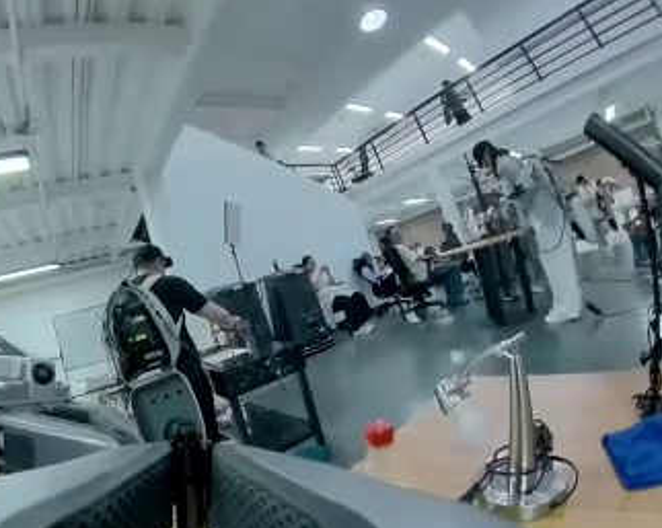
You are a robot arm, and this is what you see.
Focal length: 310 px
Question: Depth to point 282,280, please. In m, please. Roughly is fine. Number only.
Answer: 3.5

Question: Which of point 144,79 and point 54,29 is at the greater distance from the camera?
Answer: point 144,79

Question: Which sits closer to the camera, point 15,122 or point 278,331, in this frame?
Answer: point 15,122

